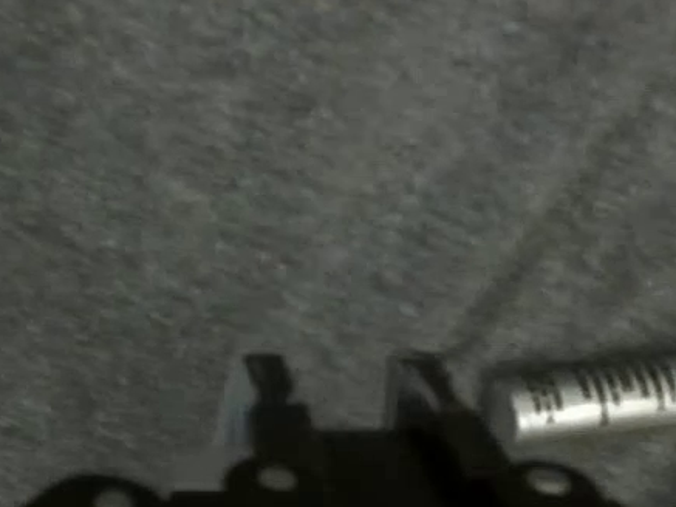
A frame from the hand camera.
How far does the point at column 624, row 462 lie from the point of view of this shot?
26.1 cm.
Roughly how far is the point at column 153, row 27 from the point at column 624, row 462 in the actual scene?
14.0 cm.
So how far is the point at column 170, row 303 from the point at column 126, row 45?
5.2 cm.
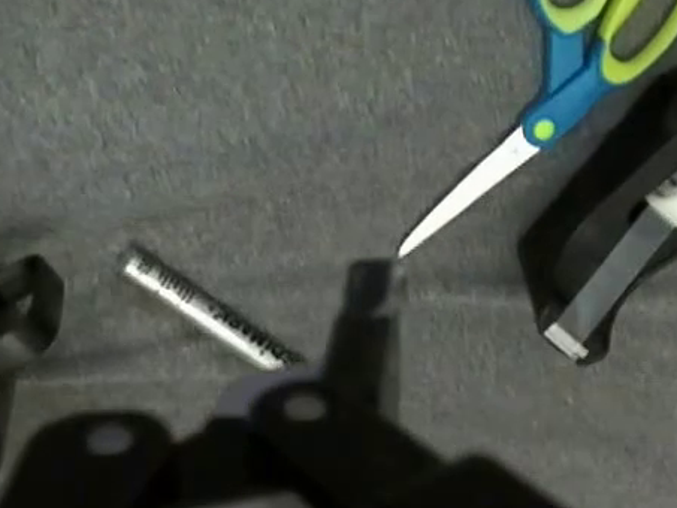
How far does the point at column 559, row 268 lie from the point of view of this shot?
48.8 cm.
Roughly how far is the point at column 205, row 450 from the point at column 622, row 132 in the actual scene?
43.1 cm.
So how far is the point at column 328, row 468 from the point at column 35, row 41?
40.0 cm.
